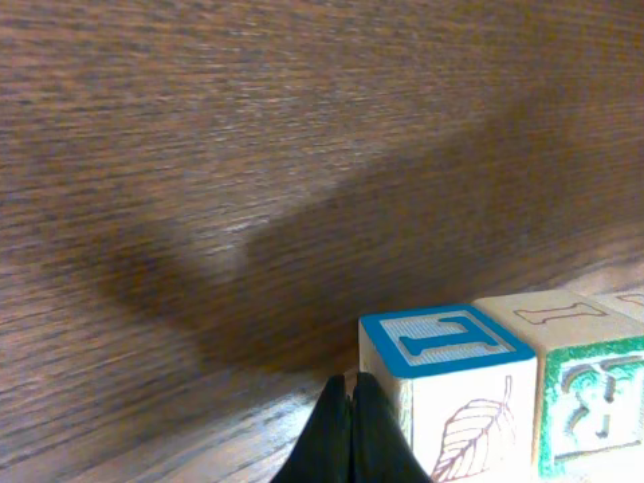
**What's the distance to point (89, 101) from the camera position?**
I'd say 7.5 cm.

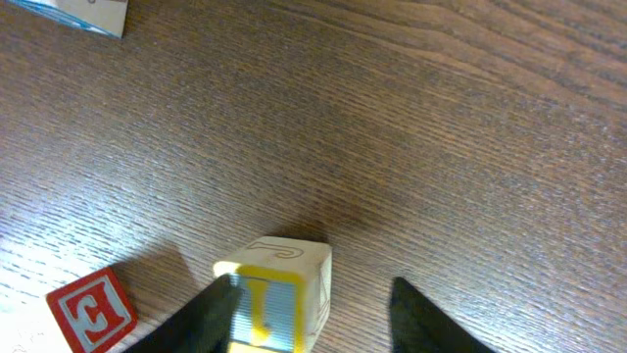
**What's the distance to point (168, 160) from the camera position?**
I'd say 13.1 cm.

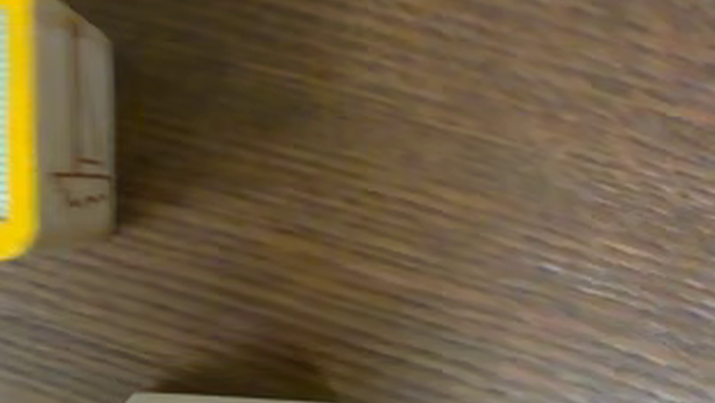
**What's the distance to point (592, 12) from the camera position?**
I'd say 10.9 cm.

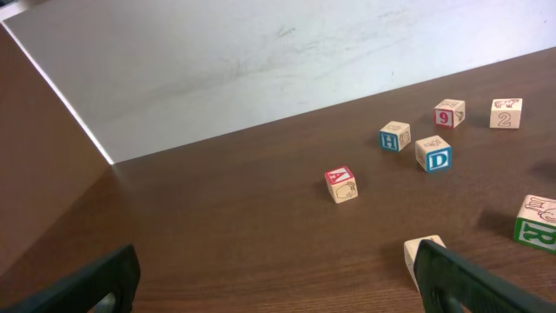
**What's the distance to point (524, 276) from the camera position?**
I'd say 22.0 cm.

